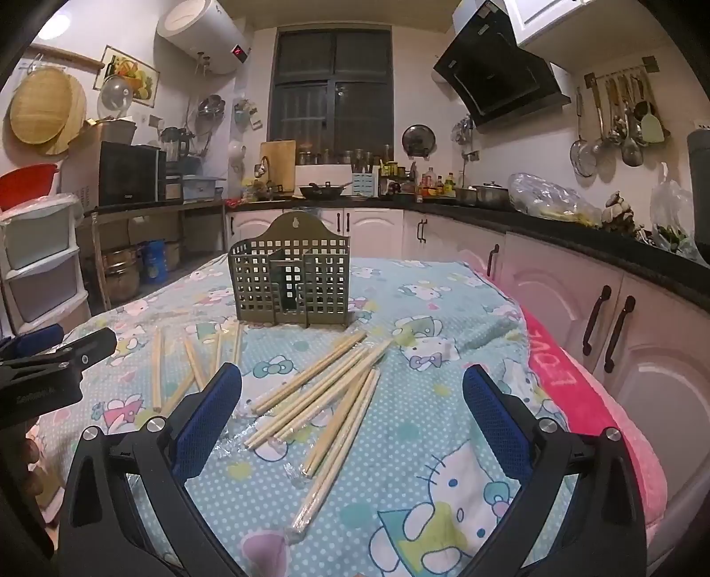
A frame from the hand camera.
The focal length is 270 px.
**Question:** Need depth of the green slotted utensil holder located at <291, 284> from the camera. No need to be exact.
**Answer:** 39 cm

**Question:** Looking at this photo, what's the depth of the surface at <149, 198>? No need to be exact.
**Answer:** 92 cm

**Question:** which is nearer, the surface at <353, 520> or the surface at <414, 183>
**Answer:** the surface at <353, 520>

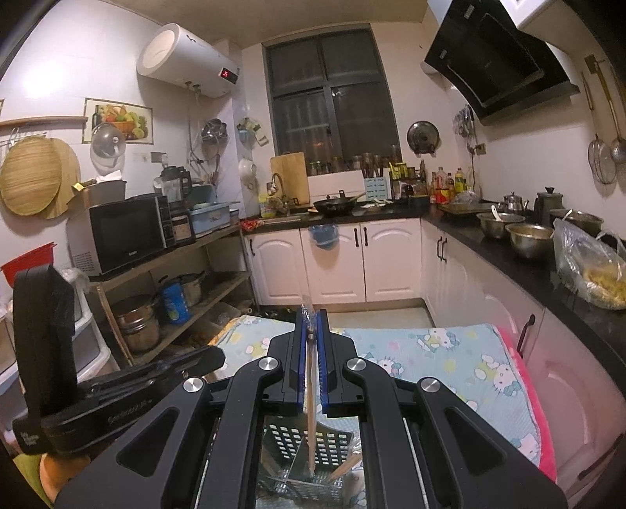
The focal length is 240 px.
**Question:** Need depth of the perforated utensil basket located at <332, 446> from the camera. No need to be exact.
**Answer:** 23 cm

**Question:** Looking at this photo, what's the depth of the surface at <218, 251>? No need to be exact.
**Answer:** 179 cm

**Question:** which is nearer, the surface at <118, 277> or the surface at <424, 303>
**Answer:** the surface at <118, 277>

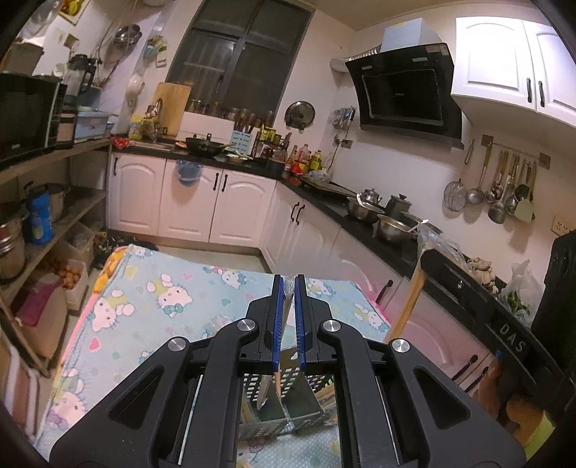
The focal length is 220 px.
**Question:** Need depth of the surface at <355, 174> from the camera. No need to be exact.
**Answer:** 169 cm

**Question:** Looking at this photo, what's the depth of the surface at <329, 61>? No need to be exact.
**Answer:** 183 cm

**Question:** which is nearer, the surface at <445, 153> or the surface at <188, 147>
**Answer:** the surface at <445, 153>

